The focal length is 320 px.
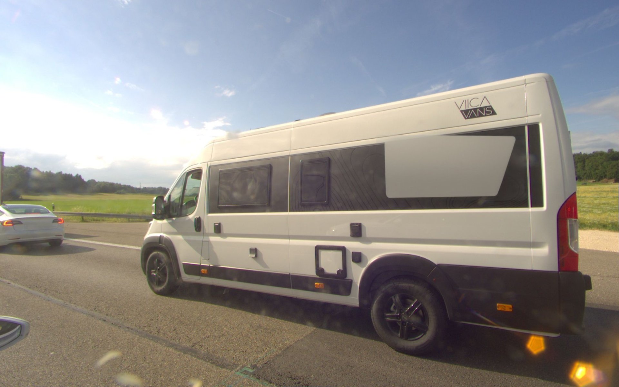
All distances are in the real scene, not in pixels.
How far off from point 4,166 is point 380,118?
21.1 m

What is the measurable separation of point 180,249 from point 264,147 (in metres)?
2.13

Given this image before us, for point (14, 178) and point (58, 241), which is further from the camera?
point (14, 178)

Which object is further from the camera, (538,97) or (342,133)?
(342,133)

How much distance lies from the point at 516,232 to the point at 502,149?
2.21ft

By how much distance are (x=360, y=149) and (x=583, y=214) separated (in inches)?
76.9

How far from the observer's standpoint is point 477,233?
2750mm

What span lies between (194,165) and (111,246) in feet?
26.1

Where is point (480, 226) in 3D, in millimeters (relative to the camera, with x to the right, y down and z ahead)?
(1475, 224, 2741)

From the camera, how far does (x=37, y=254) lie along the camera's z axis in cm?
914

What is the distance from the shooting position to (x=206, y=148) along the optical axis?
473 centimetres

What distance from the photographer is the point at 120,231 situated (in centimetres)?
1603

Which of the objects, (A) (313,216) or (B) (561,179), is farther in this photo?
(A) (313,216)

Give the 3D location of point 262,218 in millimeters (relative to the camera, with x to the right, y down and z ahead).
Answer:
(-601, 229, 4000)

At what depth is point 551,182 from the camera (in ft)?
8.21

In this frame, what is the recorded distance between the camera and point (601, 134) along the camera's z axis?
2352 mm

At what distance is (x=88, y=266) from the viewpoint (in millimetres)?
7449

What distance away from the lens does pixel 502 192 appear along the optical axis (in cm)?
266

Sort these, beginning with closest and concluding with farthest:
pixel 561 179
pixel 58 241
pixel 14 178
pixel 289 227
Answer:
pixel 561 179
pixel 289 227
pixel 58 241
pixel 14 178

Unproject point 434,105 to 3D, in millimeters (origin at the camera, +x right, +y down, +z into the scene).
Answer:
(1199, -866, 3043)

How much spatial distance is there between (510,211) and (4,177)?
2225cm

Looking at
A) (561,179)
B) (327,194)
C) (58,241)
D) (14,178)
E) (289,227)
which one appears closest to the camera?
(561,179)

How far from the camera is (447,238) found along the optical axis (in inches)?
113
